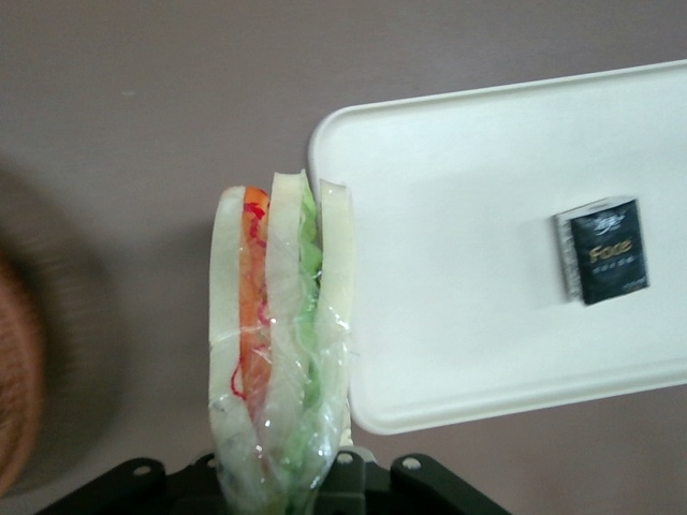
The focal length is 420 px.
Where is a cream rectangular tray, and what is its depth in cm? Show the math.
Pixel: (472, 192)
Edge pixels: (494, 89), (539, 407)
Size in the image = √((539 - 494)² + (407 - 89)²) = 321 px
Physical size ≈ 27.3 cm
Distance = focal length · physical size / size in the image = 420 · 27.3 / 321 = 35.7 cm
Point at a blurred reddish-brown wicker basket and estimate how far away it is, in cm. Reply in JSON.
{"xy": [17, 386], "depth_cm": 27.9}
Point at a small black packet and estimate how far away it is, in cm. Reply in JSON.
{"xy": [601, 250], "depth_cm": 31.5}
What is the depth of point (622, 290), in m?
0.325
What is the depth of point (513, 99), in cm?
31.4
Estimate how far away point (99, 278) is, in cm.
32.2
